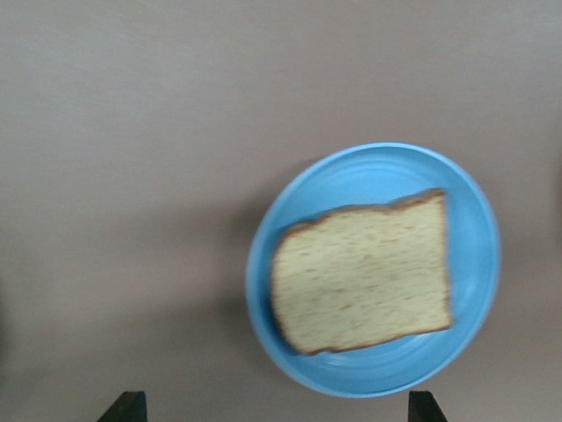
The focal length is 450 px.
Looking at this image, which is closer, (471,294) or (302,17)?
(302,17)

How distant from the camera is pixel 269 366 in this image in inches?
13.79

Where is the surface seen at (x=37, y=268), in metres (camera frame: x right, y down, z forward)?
(-0.163, 0.039, 0.305)

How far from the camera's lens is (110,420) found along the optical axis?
0.420 ft

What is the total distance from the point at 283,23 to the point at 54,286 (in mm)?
237

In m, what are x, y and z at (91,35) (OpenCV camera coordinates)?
(-0.118, -0.109, 0.289)

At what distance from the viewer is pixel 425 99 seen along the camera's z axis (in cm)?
33.7

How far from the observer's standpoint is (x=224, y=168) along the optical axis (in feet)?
1.043

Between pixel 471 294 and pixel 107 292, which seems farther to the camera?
pixel 471 294

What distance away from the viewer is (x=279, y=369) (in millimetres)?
353

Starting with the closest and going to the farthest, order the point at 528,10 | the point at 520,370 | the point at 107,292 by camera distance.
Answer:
1. the point at 107,292
2. the point at 528,10
3. the point at 520,370

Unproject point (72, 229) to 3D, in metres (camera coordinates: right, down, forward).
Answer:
(-0.139, 0.013, 0.305)

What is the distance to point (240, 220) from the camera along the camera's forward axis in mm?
326

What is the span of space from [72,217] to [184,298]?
9.3 cm

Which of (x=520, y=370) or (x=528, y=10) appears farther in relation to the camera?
(x=520, y=370)

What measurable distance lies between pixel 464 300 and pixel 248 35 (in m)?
0.266

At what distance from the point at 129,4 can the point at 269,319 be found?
0.231 metres

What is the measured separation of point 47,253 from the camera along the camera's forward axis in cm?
30.5

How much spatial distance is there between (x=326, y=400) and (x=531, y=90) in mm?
306

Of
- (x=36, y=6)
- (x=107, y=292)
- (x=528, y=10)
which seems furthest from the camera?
(x=528, y=10)

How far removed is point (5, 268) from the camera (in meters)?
0.301

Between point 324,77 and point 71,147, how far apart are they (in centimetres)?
17.6

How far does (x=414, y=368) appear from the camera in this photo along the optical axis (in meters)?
0.353
